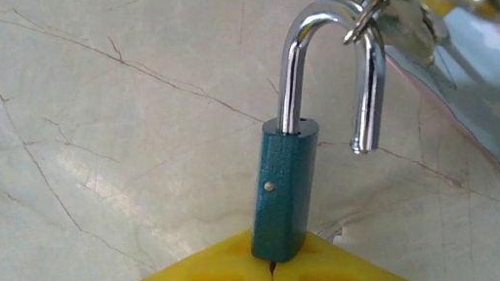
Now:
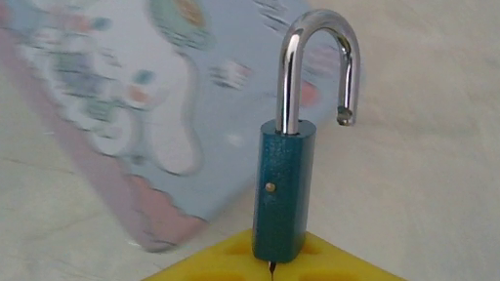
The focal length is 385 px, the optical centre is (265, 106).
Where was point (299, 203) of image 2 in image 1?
on the gripper
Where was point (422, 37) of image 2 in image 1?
out of view
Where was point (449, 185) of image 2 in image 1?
out of view
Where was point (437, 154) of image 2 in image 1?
out of view
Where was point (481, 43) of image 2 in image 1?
out of view
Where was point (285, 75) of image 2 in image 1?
moved
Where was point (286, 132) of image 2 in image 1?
moved
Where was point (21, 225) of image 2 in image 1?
[131, 196]
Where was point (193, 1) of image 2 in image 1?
out of view
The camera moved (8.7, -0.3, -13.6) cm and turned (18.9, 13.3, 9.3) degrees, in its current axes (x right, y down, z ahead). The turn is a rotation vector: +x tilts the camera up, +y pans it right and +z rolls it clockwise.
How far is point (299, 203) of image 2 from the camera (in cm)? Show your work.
Match in image 1: it moves with the camera, so can't triangulate
Depth ≈ 7.2 cm
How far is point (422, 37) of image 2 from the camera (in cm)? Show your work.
Match in image 1: out of view, so can't triangulate
Depth ≈ 27.4 cm
